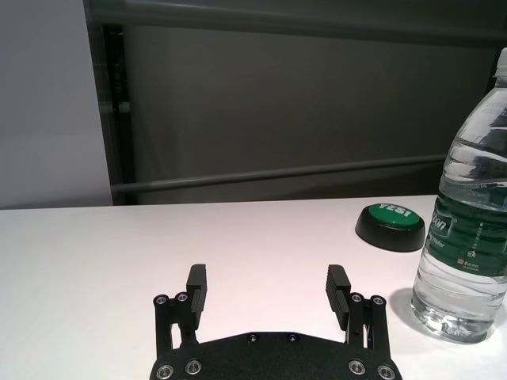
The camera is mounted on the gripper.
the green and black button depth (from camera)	0.377 m
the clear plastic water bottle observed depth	0.236 m
